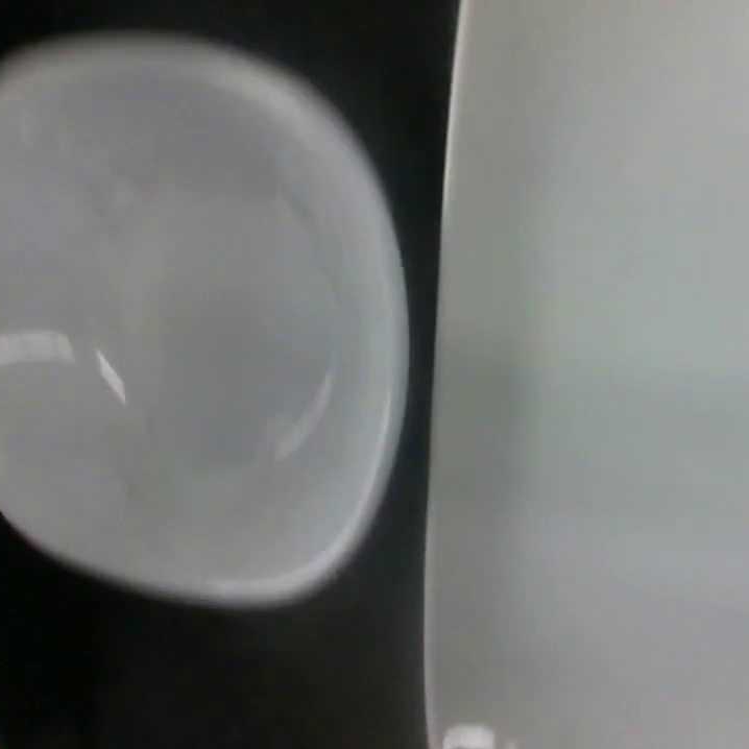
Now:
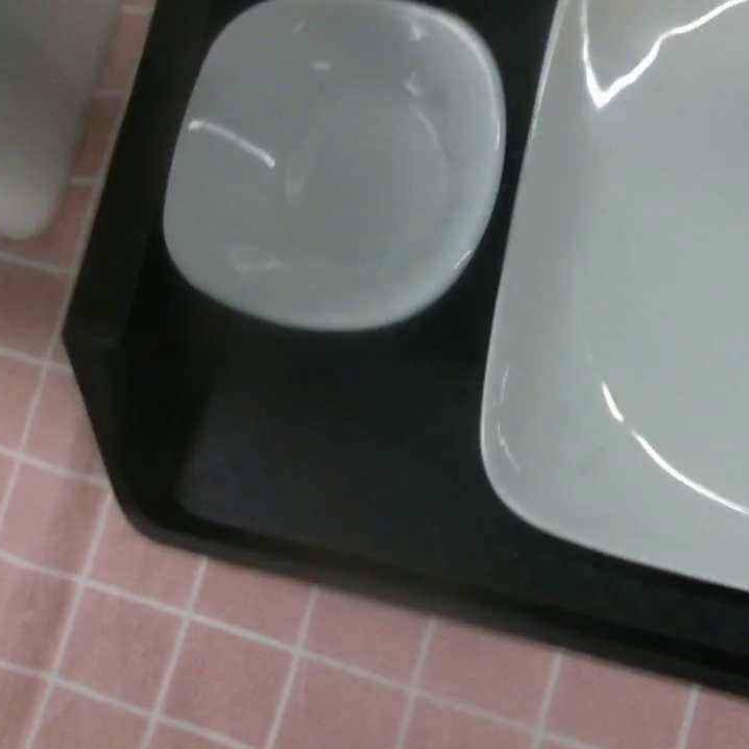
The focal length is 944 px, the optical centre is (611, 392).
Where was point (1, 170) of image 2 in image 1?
out of view
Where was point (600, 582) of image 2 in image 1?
out of view
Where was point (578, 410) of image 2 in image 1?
[553, 670]
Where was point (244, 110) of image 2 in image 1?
[48, 304]
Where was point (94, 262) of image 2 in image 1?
out of view
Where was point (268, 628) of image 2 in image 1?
out of view
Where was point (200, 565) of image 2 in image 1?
out of view
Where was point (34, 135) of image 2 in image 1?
out of view
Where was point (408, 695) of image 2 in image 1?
out of view
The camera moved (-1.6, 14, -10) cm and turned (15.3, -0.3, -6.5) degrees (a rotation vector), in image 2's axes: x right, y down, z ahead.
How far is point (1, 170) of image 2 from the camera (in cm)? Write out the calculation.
In image 1: out of view, so can't triangulate
Estimated depth ≈ 36.9 cm
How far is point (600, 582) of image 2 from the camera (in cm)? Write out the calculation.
In image 1: out of view, so can't triangulate
Estimated depth ≈ 33.3 cm
